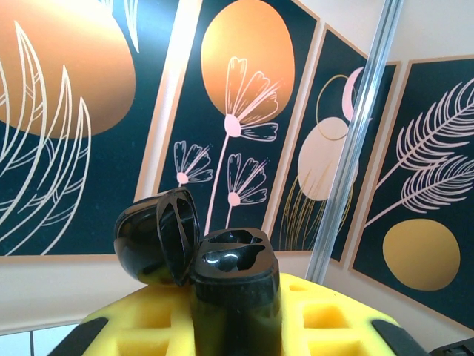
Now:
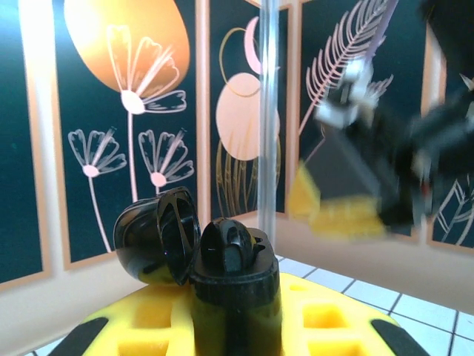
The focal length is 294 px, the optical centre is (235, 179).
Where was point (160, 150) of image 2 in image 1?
[242, 173]
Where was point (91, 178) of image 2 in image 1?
[181, 184]
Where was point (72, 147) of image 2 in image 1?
[174, 155]
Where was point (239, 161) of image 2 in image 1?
[309, 199]
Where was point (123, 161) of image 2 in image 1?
[210, 175]
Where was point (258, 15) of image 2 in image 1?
[363, 65]
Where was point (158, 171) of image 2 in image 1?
[236, 192]
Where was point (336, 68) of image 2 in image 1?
[434, 135]
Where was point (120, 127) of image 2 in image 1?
[216, 145]
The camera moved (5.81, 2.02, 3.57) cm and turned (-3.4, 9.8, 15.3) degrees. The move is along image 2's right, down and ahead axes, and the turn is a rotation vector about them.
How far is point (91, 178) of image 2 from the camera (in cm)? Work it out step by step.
In image 1: (181, 184)
Lens distortion: small
With the camera's turn undone = (181, 184) rotated by (3.4, -9.8, -15.3) degrees = (129, 188)
Disparity in x = 129 - 91 = 38 px
Pixels from centre = 129 - 235 = -106 px
Depth = (focal length * move right - pixels from centre * move ahead) / disparity = (294 * 5.81 - (-106) * 3.57) / 38 = (1708.14 - (-378.42)) / 38 = 2086.56 / 38 = 54.9 cm
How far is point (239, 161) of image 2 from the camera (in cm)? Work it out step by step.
In image 1: (309, 199)
Lens distortion: small
With the camera's turn undone = (309, 199) rotated by (3.4, -9.8, -15.3) degrees = (258, 168)
Disparity in x = 258 - 239 = 19 px
Pixels from centre = 258 - 235 = 23 px
Depth = (focal length * move right - pixels from centre * move ahead) / disparity = (294 * 5.81 - 23 * 3.57) / 19 = (1708.14 - 82.11) / 19 = 1626.03 / 19 = 85.6 cm
